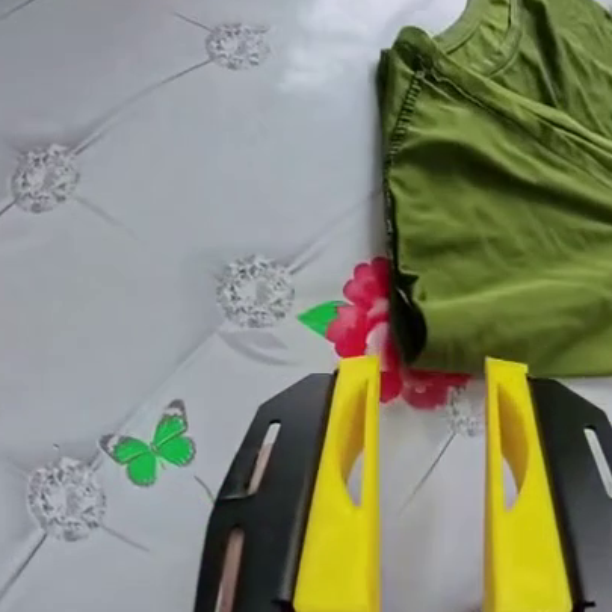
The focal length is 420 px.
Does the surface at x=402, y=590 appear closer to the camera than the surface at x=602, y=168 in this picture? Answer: Yes.
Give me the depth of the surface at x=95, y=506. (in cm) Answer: 16.0
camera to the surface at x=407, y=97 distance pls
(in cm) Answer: 22.7
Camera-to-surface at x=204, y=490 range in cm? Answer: 17.2
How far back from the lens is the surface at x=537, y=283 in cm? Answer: 22.1
